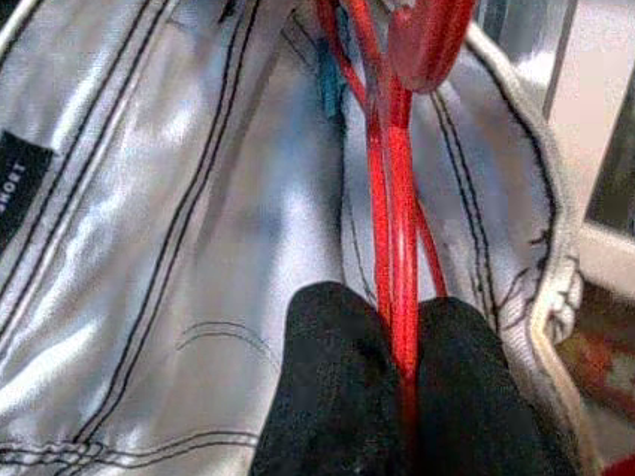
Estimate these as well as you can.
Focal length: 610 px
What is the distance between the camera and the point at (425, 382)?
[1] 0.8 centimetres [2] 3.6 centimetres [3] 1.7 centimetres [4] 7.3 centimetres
4

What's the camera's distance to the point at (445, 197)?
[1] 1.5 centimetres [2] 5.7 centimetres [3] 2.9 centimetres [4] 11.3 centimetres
4

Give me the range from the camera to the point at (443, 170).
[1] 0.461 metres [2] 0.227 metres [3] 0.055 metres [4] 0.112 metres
4

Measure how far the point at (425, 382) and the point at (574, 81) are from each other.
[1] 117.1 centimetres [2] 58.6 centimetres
2

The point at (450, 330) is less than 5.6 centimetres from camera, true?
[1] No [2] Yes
1

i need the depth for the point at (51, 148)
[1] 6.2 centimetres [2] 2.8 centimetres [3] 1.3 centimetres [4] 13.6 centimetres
4

